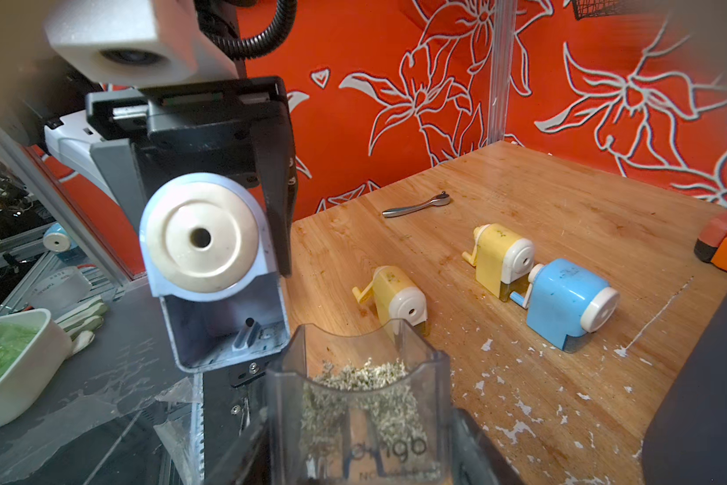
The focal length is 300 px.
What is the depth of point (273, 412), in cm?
7.8
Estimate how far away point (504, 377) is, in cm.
33.9
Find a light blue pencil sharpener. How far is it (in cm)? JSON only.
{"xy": [570, 303], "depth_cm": 31.4}
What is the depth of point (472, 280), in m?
0.465
